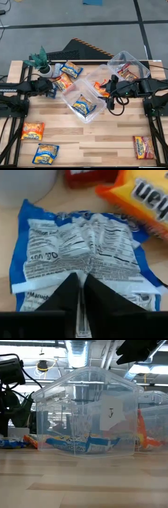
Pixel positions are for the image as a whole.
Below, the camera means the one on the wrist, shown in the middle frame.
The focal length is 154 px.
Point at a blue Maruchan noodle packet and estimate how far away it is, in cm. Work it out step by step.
Position in the image: (74, 243)
Opposite edges: (12, 255), (144, 255)
Size in the image = 144 - 12 = 132 px
Actual size ≈ 10.5 cm
Distance = focal length · actual size / size in the image = 154 · 10.5 / 132 = 12.2 cm
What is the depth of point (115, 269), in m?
0.11
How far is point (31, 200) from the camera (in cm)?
15.2
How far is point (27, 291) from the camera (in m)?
0.10
